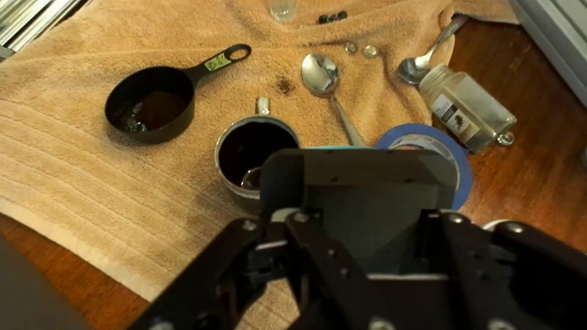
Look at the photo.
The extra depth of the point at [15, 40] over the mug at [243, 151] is 0.137 metres.
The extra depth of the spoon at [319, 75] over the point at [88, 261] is 0.085 metres.
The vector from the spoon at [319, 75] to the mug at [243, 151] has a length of 0.155 metres.
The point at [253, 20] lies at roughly 0.433 metres from the camera.
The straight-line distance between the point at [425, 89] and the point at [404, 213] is 0.306 metres.
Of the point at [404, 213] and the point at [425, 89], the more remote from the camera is the point at [425, 89].
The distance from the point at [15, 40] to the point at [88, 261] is 0.340 metres.
